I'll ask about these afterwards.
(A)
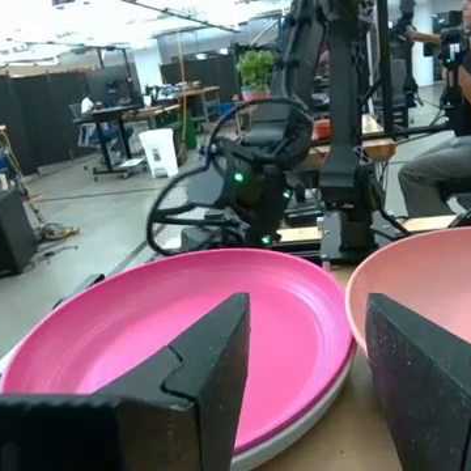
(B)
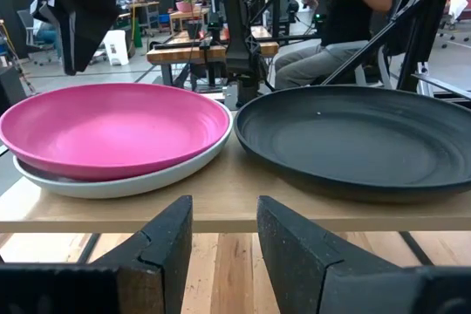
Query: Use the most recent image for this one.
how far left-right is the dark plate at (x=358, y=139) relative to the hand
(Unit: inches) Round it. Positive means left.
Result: -5
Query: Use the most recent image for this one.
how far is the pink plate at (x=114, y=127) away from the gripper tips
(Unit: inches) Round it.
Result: 9
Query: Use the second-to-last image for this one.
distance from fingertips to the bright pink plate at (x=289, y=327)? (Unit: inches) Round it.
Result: 6
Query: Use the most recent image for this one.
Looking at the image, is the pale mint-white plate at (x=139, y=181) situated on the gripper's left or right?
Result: left
